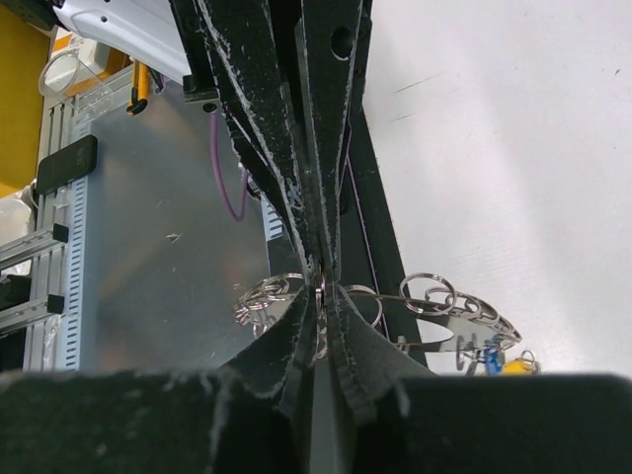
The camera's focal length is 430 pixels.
Identify the one closer to the camera: the spot at pixel (559, 220) or the spot at pixel (477, 41).
Answer: spot at pixel (559, 220)
What's the distance from my viewpoint to the spot at pixel (547, 23)? (Unit: millimeters) Number only.
Answer: 491
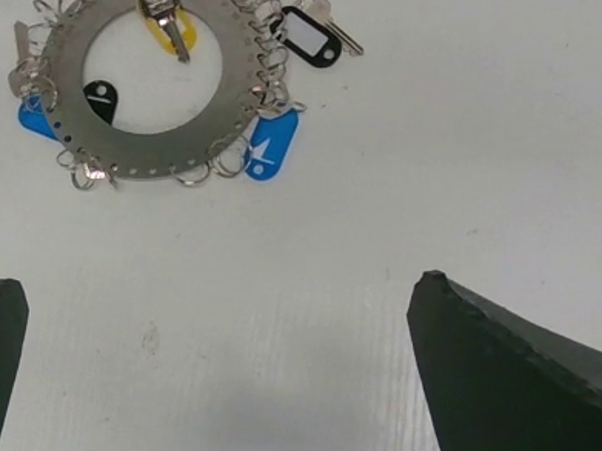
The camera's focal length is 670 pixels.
What's the distance from my viewpoint to the spot at pixel (48, 185)? (Unit: millimeters) Number only.
Answer: 378
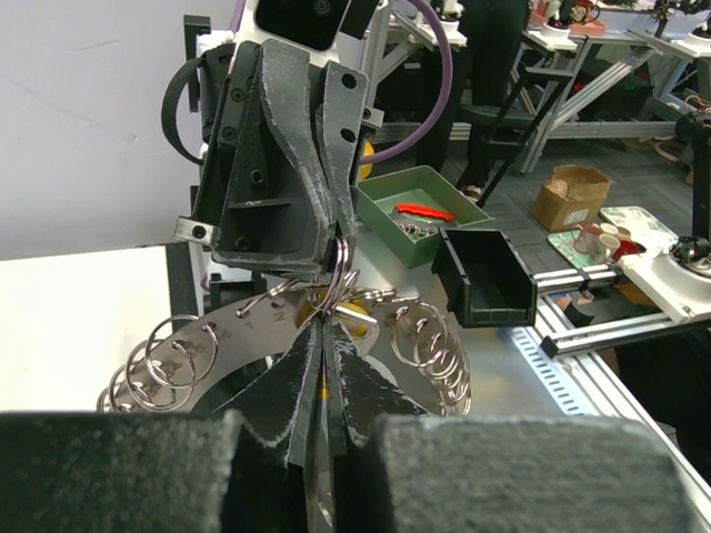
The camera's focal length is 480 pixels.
What's the distance from my viewpoint to the spot at pixel (590, 120)? (Unit: millimeters) Number only.
Answer: 3130
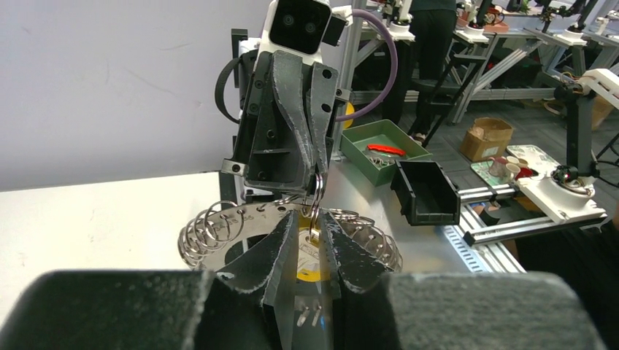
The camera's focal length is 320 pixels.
What's the distance from my viewpoint to the spot at pixel (341, 230)? (Unit: millimeters) Number only.
Answer: 113
